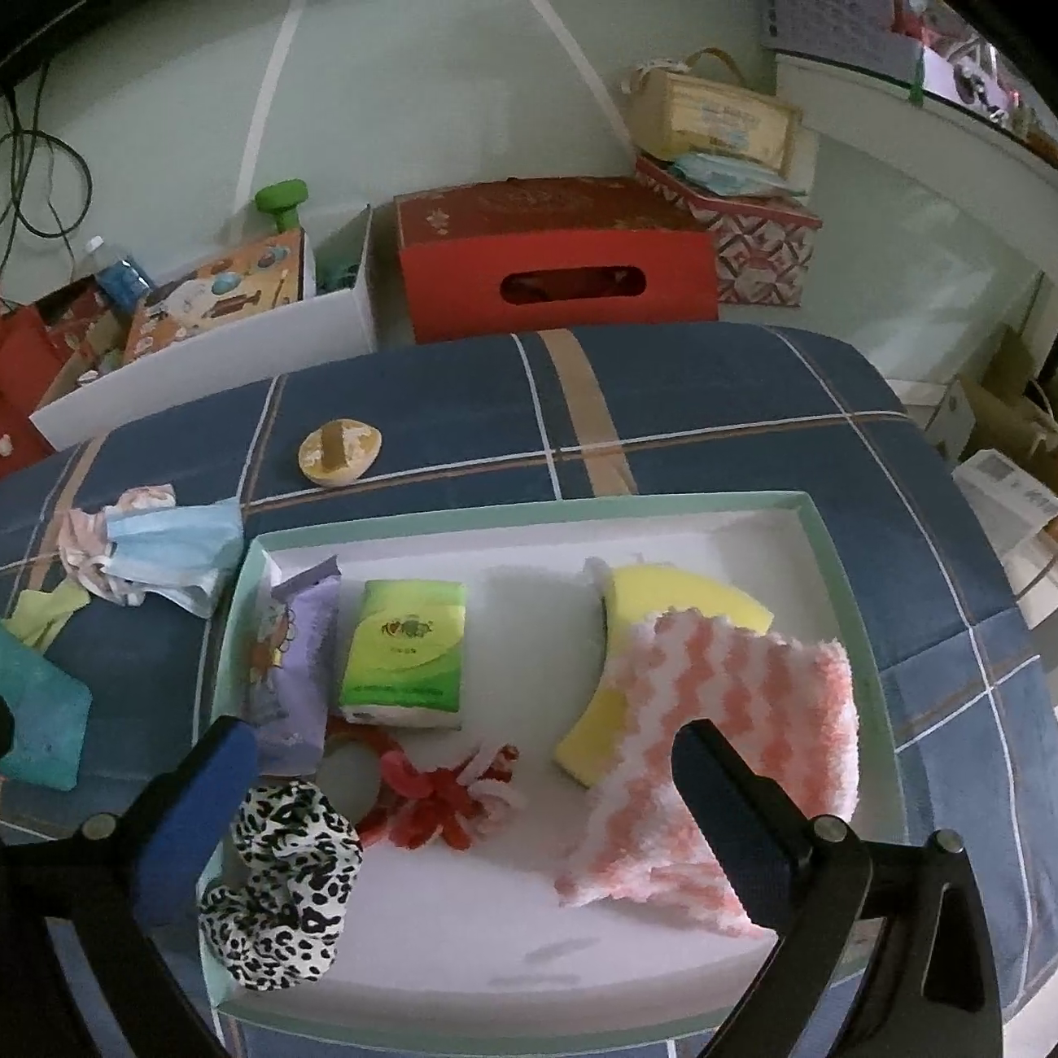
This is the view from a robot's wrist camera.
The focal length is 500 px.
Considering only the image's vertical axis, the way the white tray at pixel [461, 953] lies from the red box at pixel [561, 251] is down.
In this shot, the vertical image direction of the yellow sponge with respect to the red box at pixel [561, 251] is down.
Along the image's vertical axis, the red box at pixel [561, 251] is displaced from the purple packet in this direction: up.
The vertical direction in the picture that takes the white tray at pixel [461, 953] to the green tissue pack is up.
